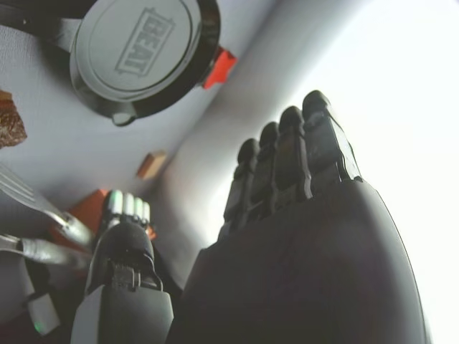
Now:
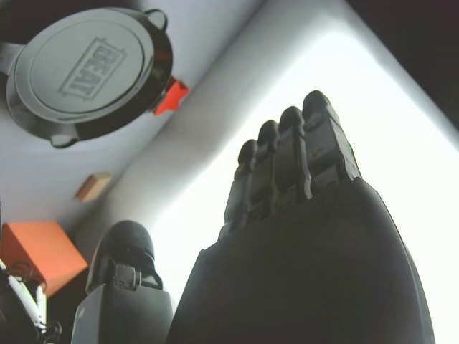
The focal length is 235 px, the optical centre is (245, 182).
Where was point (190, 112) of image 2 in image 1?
[238, 84]
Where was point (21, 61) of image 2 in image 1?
[80, 37]
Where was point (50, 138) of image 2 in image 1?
[112, 117]
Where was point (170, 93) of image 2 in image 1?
[218, 64]
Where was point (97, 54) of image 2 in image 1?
[147, 26]
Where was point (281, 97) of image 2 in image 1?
[338, 57]
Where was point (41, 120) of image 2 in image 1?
[103, 99]
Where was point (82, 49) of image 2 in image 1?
[133, 21]
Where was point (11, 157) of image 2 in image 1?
[80, 137]
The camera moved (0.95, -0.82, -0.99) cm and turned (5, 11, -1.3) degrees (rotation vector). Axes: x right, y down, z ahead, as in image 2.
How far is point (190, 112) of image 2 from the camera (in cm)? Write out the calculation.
In image 1: (238, 84)
Lens distortion: small
With the camera's turn undone = (238, 84) rotated by (-5, -11, 1.3) degrees = (195, 105)
Shift in y = 105 - 112 = -7 px, too small to triangulate
Depth ≈ 37.1 cm
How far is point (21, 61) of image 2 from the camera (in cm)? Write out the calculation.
In image 1: (80, 37)
Lens distortion: too large to triangulate
Depth ≈ 16.4 cm
